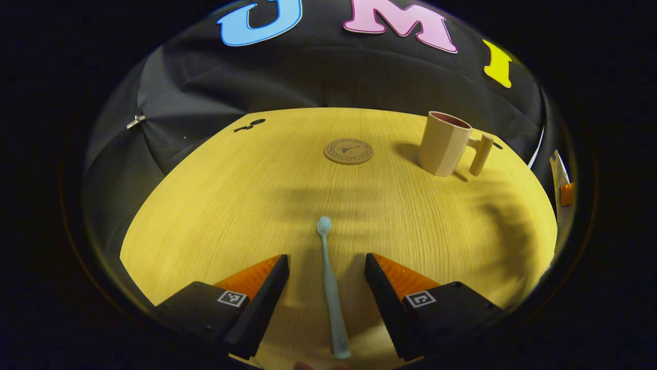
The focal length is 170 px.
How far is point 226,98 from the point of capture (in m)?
0.46

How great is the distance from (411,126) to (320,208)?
0.39 metres

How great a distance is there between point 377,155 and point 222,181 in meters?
0.29

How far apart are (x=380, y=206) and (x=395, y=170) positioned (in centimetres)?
9.1

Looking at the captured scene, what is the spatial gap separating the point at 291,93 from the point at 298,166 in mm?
383

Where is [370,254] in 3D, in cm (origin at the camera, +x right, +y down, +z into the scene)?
(4.0, 6.9, 14.0)

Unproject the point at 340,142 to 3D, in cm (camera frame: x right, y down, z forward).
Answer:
(2.6, -10.9, 32.4)

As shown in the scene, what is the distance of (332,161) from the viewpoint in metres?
0.28

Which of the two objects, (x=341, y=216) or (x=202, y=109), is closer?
(x=341, y=216)

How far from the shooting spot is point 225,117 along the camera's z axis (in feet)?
1.71

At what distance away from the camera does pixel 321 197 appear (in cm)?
21.8

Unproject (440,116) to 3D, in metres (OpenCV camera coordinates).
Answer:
(0.196, -0.143, 0.207)

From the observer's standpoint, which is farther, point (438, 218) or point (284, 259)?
point (438, 218)

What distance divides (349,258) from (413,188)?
0.491 ft

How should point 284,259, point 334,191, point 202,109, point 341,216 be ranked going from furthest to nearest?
point 202,109
point 334,191
point 341,216
point 284,259

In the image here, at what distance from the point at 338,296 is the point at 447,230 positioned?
6.10 inches

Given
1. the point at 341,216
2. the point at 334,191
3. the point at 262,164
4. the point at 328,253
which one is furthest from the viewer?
the point at 262,164

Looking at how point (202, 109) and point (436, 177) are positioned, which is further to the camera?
point (202, 109)

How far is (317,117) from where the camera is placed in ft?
1.48

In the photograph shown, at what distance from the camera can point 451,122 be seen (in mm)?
201

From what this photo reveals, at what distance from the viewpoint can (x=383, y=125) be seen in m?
0.39

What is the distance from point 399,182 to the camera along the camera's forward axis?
0.758 feet

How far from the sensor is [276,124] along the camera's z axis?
44.1 cm
